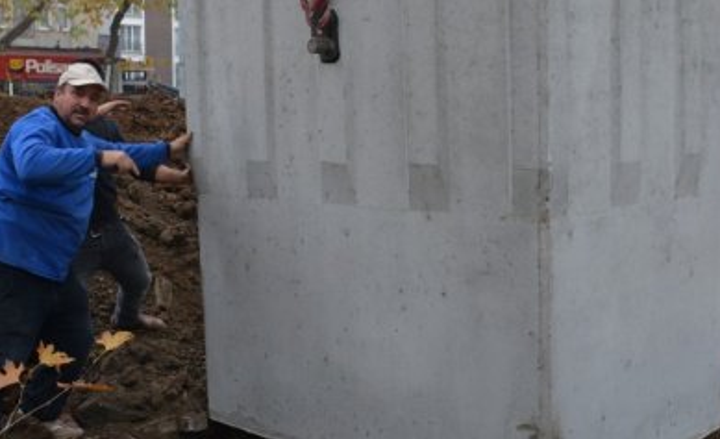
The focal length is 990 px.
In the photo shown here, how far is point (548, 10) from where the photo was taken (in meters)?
2.96

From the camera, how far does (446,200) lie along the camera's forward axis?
332 centimetres

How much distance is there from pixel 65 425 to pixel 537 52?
9.38 ft

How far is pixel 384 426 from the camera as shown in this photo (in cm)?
372

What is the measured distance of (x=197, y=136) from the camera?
174 inches

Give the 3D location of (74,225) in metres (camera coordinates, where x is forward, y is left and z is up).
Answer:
(4.34, 1.21, -0.02)

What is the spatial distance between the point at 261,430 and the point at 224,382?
0.97ft

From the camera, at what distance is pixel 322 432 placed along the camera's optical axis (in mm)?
3984

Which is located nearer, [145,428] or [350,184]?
[350,184]

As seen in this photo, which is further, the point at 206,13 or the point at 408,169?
the point at 206,13

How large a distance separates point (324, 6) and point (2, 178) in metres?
1.64

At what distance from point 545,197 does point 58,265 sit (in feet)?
7.36

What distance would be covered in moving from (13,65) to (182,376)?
2706 cm

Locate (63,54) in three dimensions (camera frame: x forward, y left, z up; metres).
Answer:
(35.19, 10.29, 5.78)

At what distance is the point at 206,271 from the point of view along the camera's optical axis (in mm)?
4428

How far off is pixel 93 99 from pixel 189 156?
1.70ft

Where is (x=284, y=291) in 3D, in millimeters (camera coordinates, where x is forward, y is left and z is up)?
(4007, 298, -285)

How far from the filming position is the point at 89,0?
19.9 m

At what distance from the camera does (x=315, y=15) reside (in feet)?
11.7

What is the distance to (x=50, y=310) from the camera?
174 inches

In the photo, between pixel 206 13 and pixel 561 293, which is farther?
pixel 206 13
